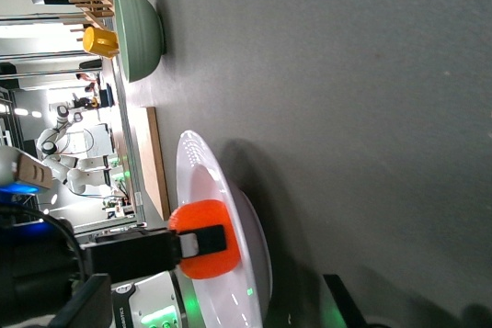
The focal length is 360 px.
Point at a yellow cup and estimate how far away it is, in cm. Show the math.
Pixel: (99, 41)
Edge pixels: (98, 54), (104, 30)
Size in the image = √((104 − 98)² + (54 − 30)²) = 25 px
Real size ≈ 6.5 cm
Depth = focal length × real size ÷ size in the image = 360 × 6.5 ÷ 25 = 93.6 cm
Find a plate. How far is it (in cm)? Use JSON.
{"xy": [233, 299], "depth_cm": 34.3}
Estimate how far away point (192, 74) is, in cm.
39.4
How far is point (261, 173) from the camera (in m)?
0.26
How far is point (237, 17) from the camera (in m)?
0.26
